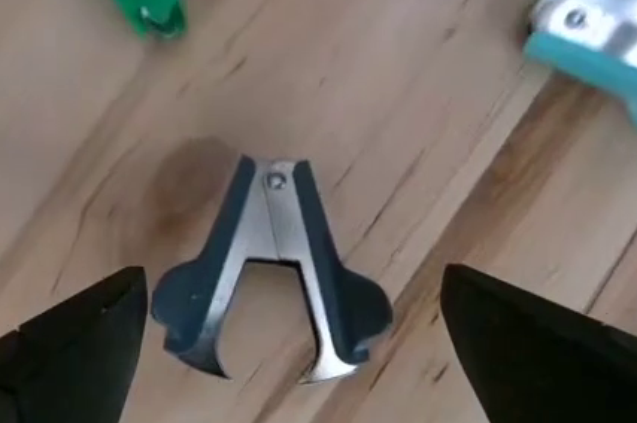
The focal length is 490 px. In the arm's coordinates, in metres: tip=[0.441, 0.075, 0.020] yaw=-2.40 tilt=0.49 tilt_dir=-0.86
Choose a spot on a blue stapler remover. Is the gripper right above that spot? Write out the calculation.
Blue stapler remover: pixel (597, 9)
Spot straight below the gripper: (290, 282)
Gap right in the picture ≈ 0.083 m
Gap up in the picture ≈ 0.074 m
Picture right, in the arm's axes = (cos(yaw), sin(yaw)) = (cos(-2.40), sin(-2.40)) = (-0.737, -0.675)
Picture up, in the arm's axes = (-sin(yaw), cos(yaw)) = (0.675, -0.737)
Move = gap right * picture right + gap up * picture up = 0.083 * (-0.737, -0.675) + 0.074 * (0.675, -0.737) = (-0.011, -0.111) m
Goal = tip + move = (0.441, 0.075) + (-0.011, -0.111) = (0.430, -0.036) m
Distance to move = sqrt((-0.011)^2 + (-0.111)^2) = 0.112 m
Lined up (within 0.02 m)? 0.112 >= 0.02, so no
